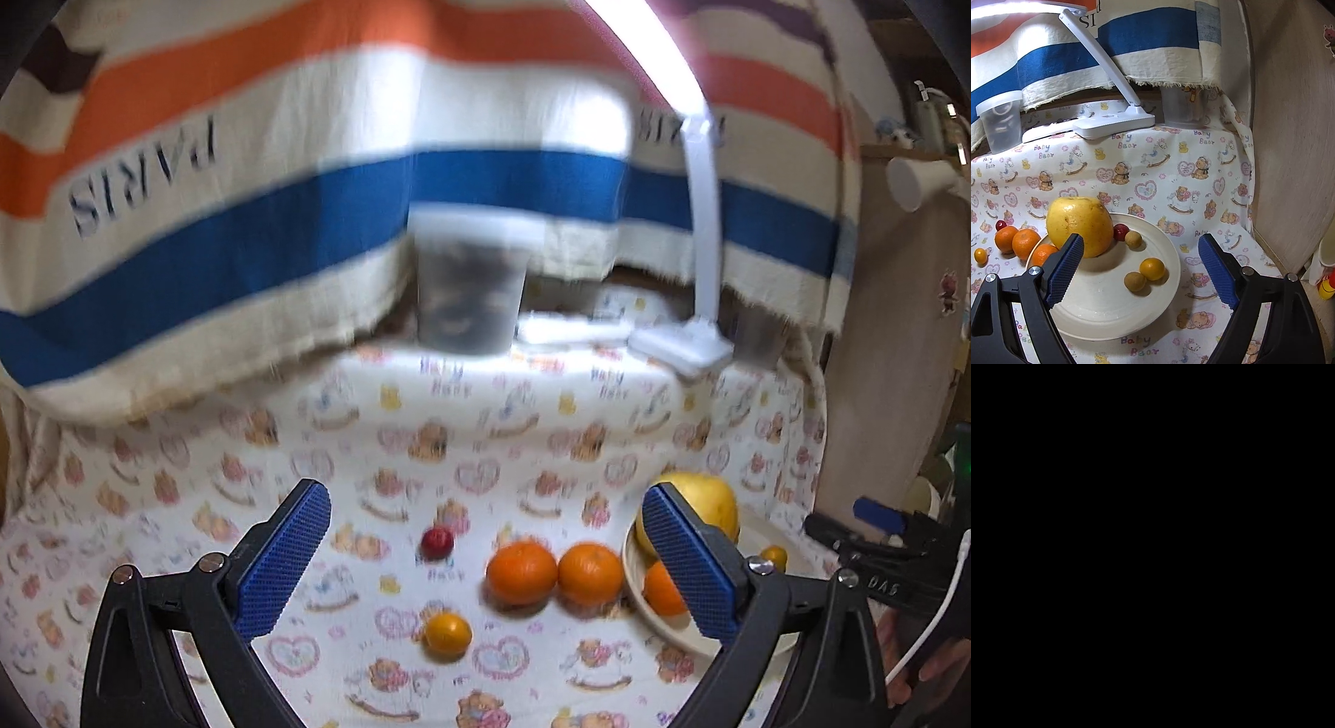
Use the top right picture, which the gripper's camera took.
Query: Which of these is closer to the viewer: the plate seen at (1114, 313) or the surface at (1205, 278)?
Result: the plate seen at (1114, 313)
Query: Which is closest to the camera between the surface at (1213, 321) and the surface at (1257, 81)?
Result: the surface at (1213, 321)
Query: What's the distance from my viewpoint to the surface at (1138, 175), in centimeters?
Result: 27.7 centimeters
Query: Hey, which is nearer the camera, the surface at (1119, 152) or the surface at (1201, 303)?
Result: the surface at (1201, 303)
Query: Find the distance between the surface at (1007, 169) and the camera. Report lengths in centimeters.
Result: 22.3 centimeters
Query: Straight-line distance, the surface at (1205, 278) to the plate seen at (1114, 313), in centimeters?
Result: 12.7 centimeters
Query: Between the surface at (1138, 175) and the surface at (1213, 321), what's the distance, in centimeters?
Result: 23.7 centimeters
Query: What's the spatial distance between the surface at (1257, 81) and the surface at (1007, 169), in centimeters?
Result: 46.7 centimeters
